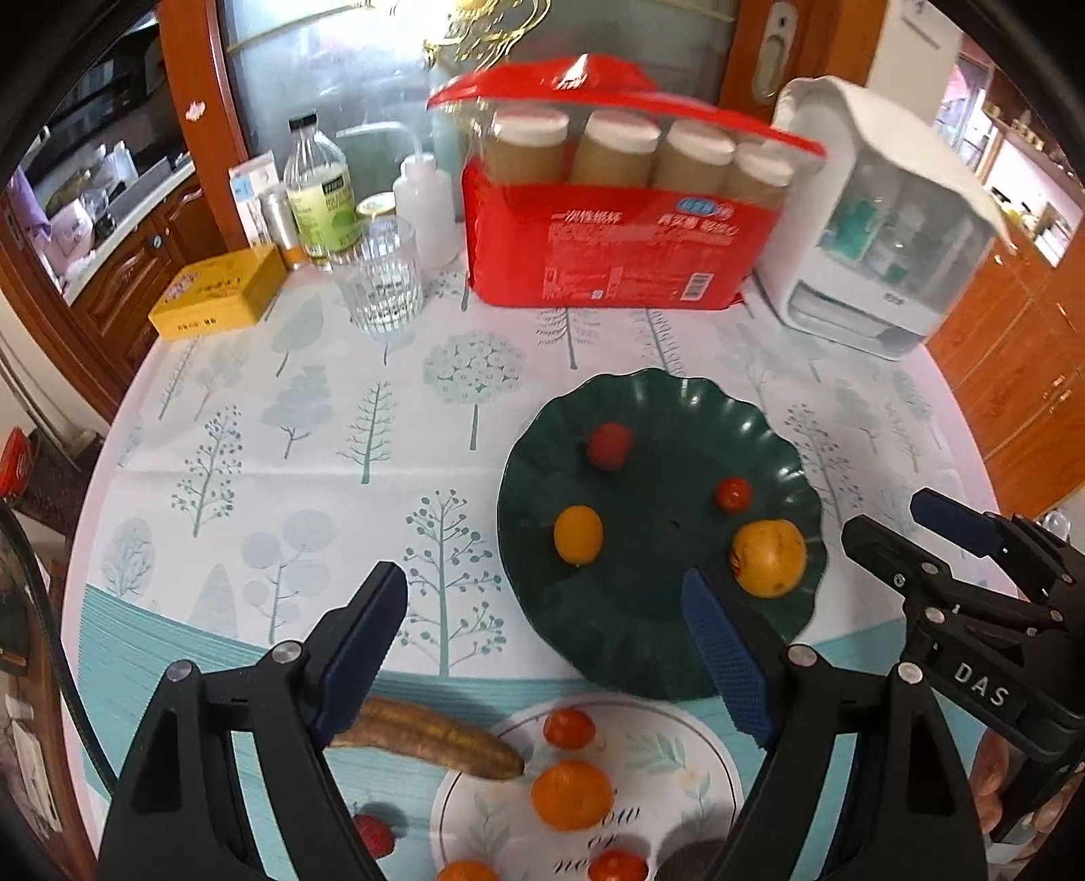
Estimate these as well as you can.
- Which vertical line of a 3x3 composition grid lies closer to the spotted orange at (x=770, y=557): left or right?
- right
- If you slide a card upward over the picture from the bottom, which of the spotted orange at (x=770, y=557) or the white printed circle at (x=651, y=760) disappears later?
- the spotted orange
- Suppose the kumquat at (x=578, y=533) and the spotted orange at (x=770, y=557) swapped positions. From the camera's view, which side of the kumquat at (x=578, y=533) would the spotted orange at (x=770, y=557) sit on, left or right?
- left
